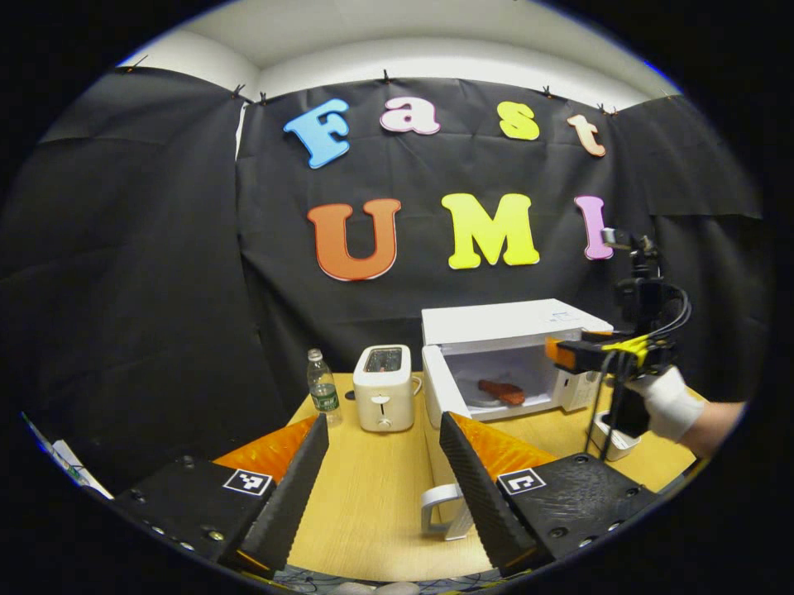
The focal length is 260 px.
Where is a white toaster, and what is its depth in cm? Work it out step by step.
Location: (382, 388)
Edges: (354, 390), (411, 386)
Size in pixels = √((411 - 354)² + (390 - 386)²) = 57 px
Real size ≈ 11.0 cm
Depth = focal length × real size / size in pixels = 260 × 11.0 / 57 = 50.2 cm
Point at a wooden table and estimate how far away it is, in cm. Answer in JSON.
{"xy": [377, 497], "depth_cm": 32.1}
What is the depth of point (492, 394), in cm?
54.5
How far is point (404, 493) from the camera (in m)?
0.327
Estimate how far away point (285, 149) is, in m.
0.752
